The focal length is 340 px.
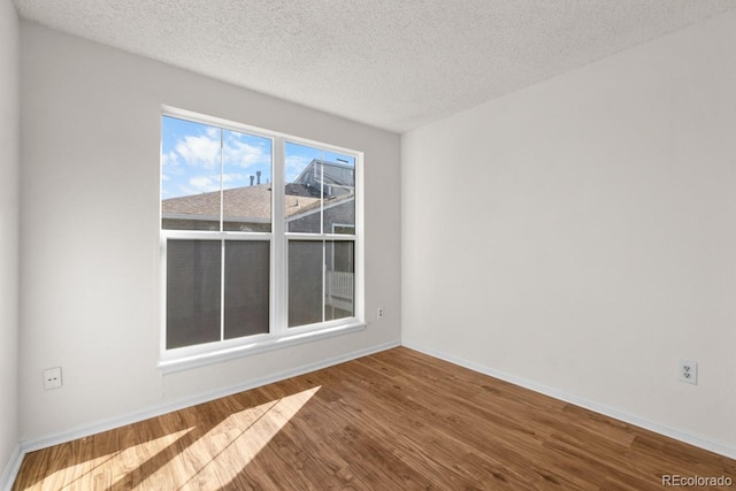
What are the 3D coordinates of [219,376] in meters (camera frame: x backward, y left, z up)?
(-2.71, 1.19, -1.05)

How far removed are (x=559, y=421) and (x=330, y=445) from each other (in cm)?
155

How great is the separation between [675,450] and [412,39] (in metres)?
2.97

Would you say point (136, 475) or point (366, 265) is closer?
point (136, 475)

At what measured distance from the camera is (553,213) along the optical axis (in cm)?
272

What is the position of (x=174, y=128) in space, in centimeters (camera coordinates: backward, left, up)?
(-263, 150, 91)

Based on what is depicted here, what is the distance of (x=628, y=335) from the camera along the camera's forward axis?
233cm

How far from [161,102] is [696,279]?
12.2 feet

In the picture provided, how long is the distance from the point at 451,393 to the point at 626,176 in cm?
205

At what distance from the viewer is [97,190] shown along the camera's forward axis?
2211mm

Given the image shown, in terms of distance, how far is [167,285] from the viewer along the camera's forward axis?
2586 millimetres

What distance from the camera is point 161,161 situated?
2.55 m

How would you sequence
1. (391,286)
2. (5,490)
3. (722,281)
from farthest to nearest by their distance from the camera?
(391,286), (722,281), (5,490)

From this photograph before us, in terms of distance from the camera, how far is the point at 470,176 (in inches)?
131

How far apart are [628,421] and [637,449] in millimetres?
346

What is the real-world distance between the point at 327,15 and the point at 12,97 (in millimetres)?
1779

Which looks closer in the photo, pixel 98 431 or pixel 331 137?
pixel 98 431

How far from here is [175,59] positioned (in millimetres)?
2424

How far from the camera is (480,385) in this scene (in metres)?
2.91

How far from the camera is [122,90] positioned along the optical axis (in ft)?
7.57

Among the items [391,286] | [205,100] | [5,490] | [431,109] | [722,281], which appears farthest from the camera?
[391,286]

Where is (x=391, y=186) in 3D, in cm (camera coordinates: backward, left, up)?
(-398, -28, 69)

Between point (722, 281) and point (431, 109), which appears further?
point (431, 109)
